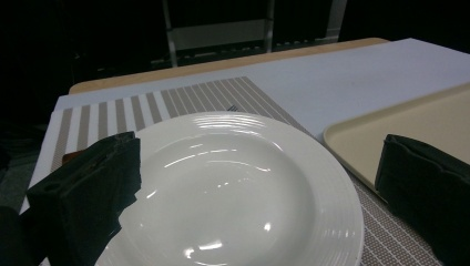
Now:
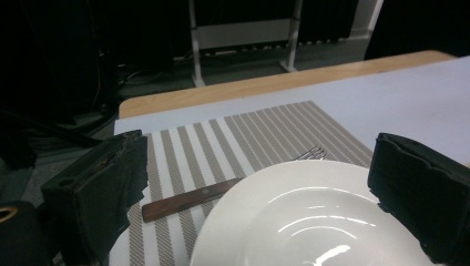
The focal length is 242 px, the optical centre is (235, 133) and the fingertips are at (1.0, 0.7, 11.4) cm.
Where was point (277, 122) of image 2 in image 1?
[208, 93]
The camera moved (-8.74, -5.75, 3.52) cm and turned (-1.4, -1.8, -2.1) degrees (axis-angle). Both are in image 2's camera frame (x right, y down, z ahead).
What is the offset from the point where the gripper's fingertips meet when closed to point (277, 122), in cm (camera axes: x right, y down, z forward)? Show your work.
Same point in image 1: (208, 93)
Lens distortion: small
With the camera's turn undone = (208, 93) rotated by (1.4, 1.8, 2.1) degrees = (217, 86)
Shift in x = 217 - 277 = -60 px
Pixels from centre = 217 - 235 = -18 px
Depth = (focal length * move right - pixels from centre * move ahead) / shift = (242 * (-8.74) - (-18) * 3.52) / (-60) = (-2115.08 - (-63.36)) / (-60) = -2051.72 / (-60) = 34.2 cm
Right of the camera = (x - centre x) * depth / focal length = (277 - 235) * 34.2 / 242 = 5.9 cm
Down from the camera = (y - centre y) * depth / focal length = (122 - 133) * 34.2 / 242 = -1.6 cm
From the fingertips = (right, down, depth) - fingertips = (5.9, -1.6, 34.2) - (1.0, 0.7, 11.4) = (4.9, -2.3, 22.8) cm
Would the fingertips close on that exact spot? no
